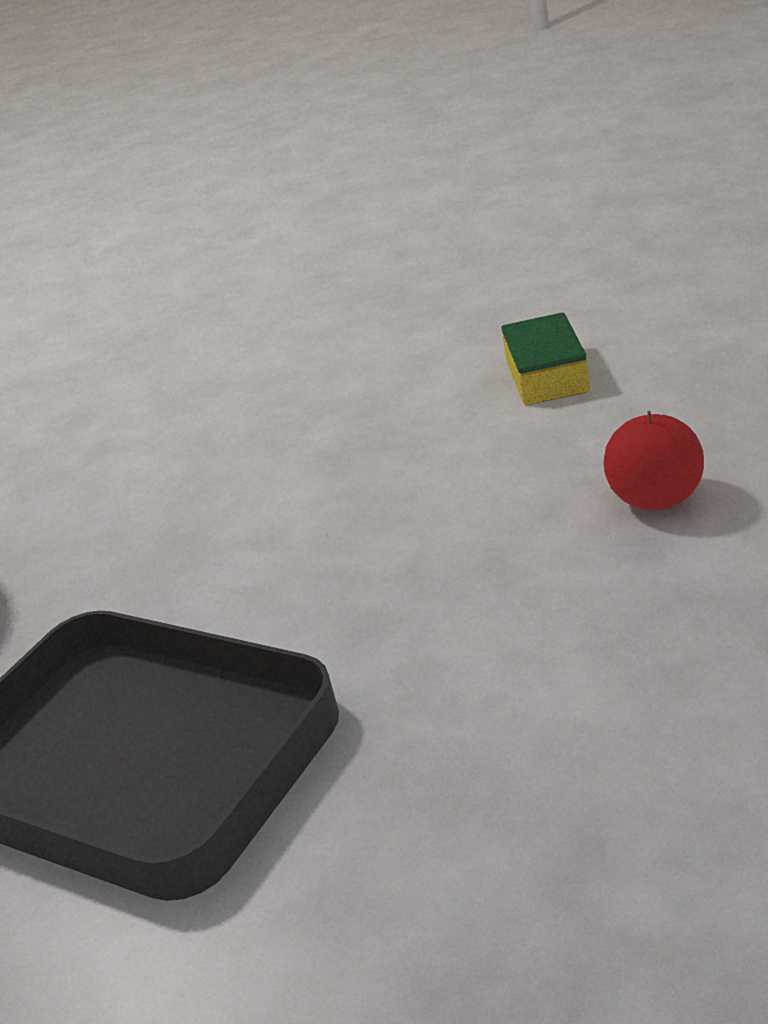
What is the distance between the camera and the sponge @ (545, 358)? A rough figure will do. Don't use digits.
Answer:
one hundred sixteen centimetres
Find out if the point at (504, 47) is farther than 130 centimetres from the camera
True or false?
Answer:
true
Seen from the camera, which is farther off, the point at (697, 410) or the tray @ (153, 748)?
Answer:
the point at (697, 410)
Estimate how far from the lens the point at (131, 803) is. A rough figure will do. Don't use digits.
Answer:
eighty-four centimetres
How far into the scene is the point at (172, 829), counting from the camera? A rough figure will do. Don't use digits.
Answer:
eighty-one centimetres
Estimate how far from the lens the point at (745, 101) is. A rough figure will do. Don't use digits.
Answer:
one hundred seventy-five centimetres
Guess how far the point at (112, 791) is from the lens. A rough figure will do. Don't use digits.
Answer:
eighty-five centimetres
